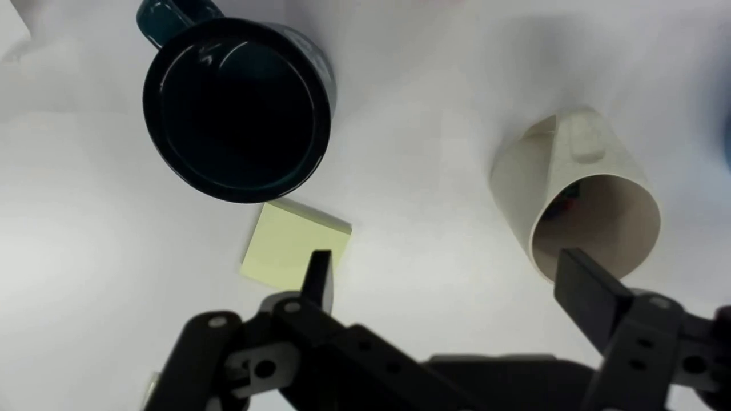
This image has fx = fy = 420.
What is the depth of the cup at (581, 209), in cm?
30.0
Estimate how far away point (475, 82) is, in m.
0.306
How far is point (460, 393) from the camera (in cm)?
7.6
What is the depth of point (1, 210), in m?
0.365
